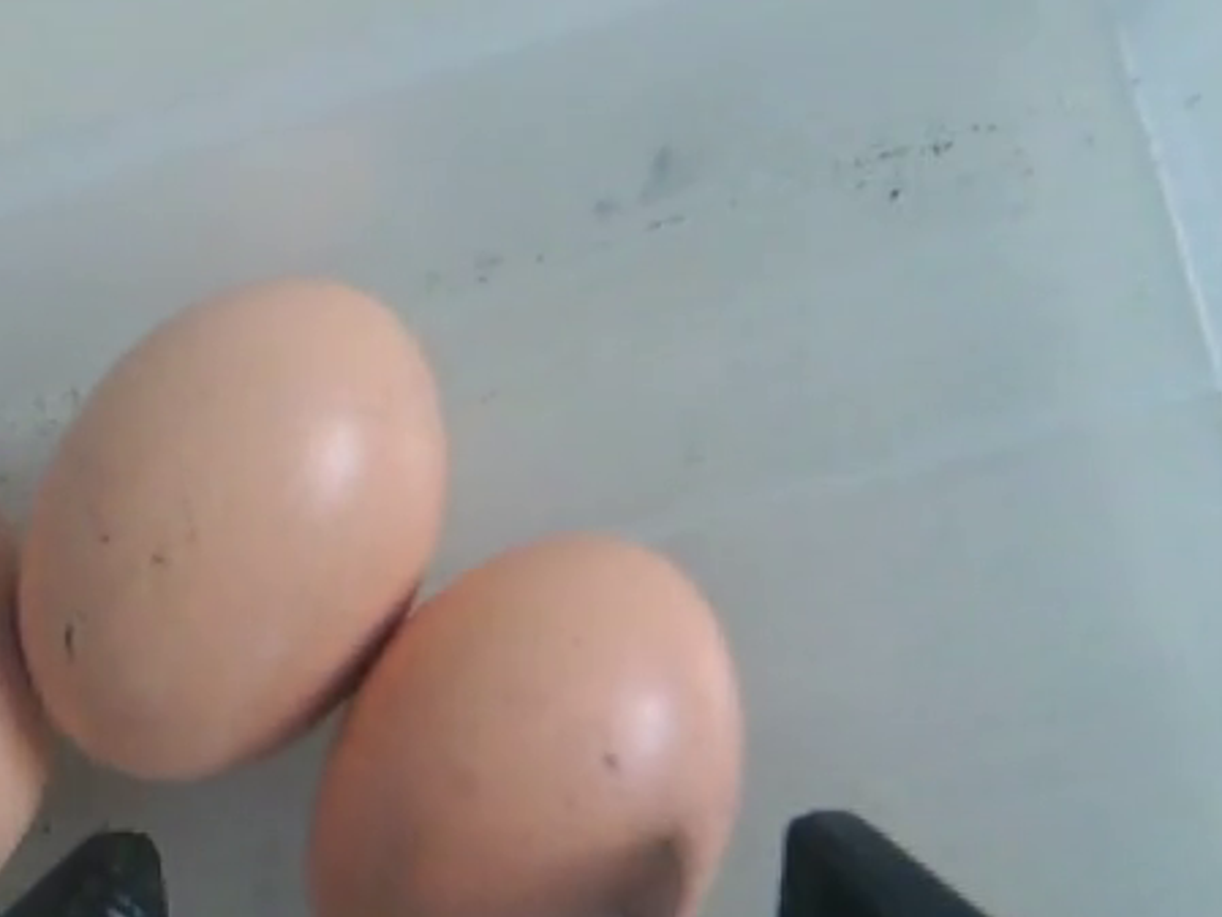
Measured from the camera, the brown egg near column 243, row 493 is 127 millimeters away.
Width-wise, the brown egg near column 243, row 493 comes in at 38 millimeters.
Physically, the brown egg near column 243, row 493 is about 56 millimeters in length.
